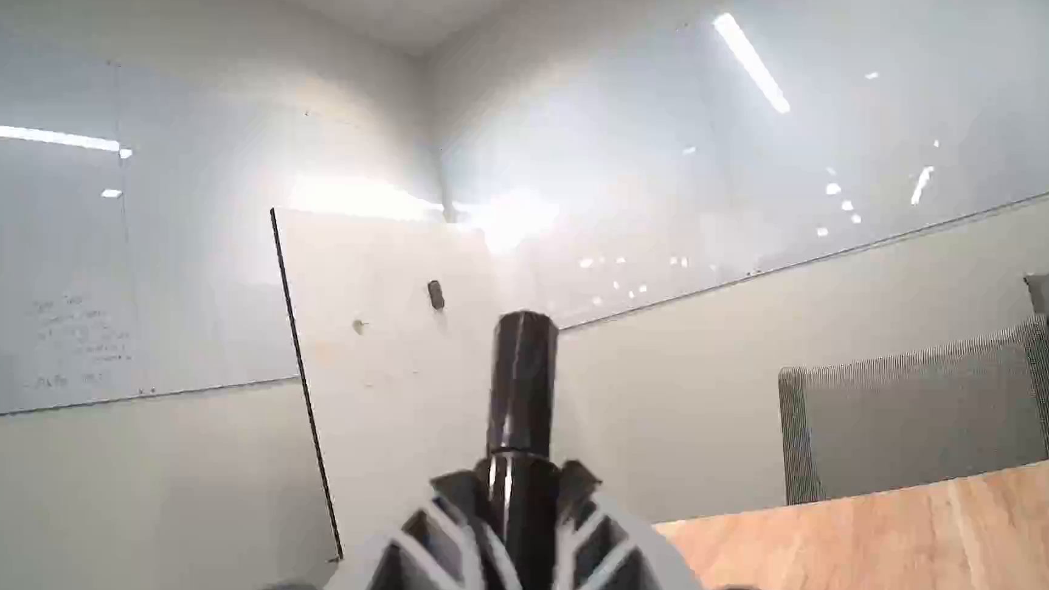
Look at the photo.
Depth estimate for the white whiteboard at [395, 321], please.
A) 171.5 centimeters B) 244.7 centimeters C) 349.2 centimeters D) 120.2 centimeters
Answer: B)
